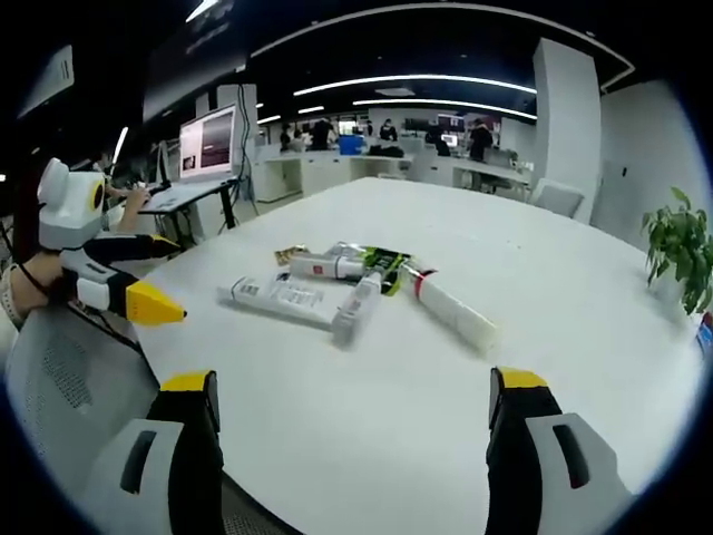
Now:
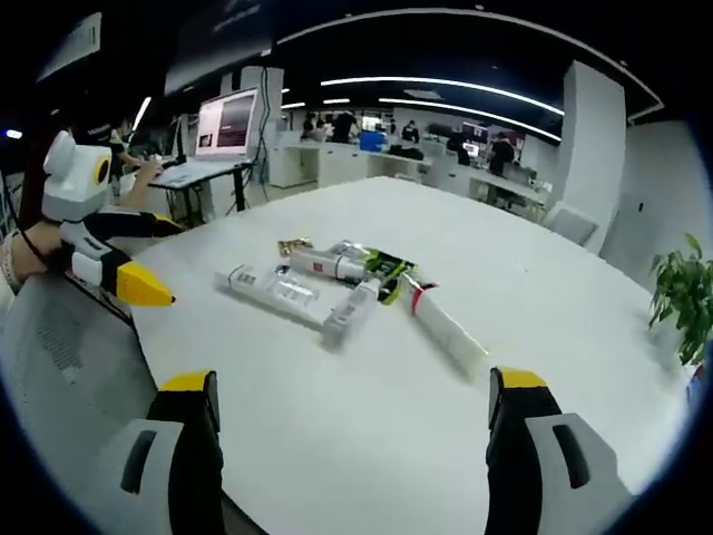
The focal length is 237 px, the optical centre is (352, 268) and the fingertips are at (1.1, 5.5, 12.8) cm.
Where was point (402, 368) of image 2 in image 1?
[414, 353]
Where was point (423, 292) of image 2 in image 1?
[424, 279]
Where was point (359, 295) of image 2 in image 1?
[363, 290]
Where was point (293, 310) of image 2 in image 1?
[299, 313]
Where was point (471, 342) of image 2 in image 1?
[478, 319]
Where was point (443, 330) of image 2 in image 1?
[449, 313]
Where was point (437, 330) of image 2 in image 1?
[443, 314]
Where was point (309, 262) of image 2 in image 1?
[308, 266]
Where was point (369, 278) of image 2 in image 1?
[369, 273]
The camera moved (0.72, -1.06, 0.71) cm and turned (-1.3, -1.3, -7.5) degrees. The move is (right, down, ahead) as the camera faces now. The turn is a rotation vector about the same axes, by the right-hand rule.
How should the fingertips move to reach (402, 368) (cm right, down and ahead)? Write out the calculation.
Match in image 1: (414, 353)
Lens distortion: small
Without the rotation = (414, 353) rotated by (1.3, 1.3, 7.5) degrees = (408, 355)
Disparity in y = 355 − 368 = -13 px
Pixels from centre = 355 − 268 = 87 px
Depth = (focal length × move down − pixels from centre × move ahead) / disparity = (237 × (-1.06) − 87 × 0.71) / (-13) = (-251.22 − 61.77) / (-13) = -312.99 / (-13) = 24.1 cm
Right of the camera ≈ 5.5 cm
Down from the camera ≈ 11.1 cm
From the fingertips = (right, down, depth) − fingertips = (5.5, 11.1, 24.1) − (1.1, 5.5, 12.8) = (4.4, 5.6, 11.3) cm
Would closing now pinch that exact spot? no
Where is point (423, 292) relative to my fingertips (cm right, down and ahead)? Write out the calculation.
Match in image 1: (424, 279)
Lens distortion: small
Without the rotation = (424, 279) rotated by (1.3, 1.3, 7.5) degrees = (428, 283)
Disparity in y = 283 − 292 = -9 px, too small to triangulate
Depth ≈ 28.4 cm
Right of the camera ≈ 8.9 cm
Down from the camera ≈ 3.0 cm
From the fingertips = (right, down, depth) − fingertips = (8.9, 3.0, 28.4) − (1.1, 5.5, 12.8) = (7.8, -2.5, 15.6) cm
Would closing now pinch that exact spot? no
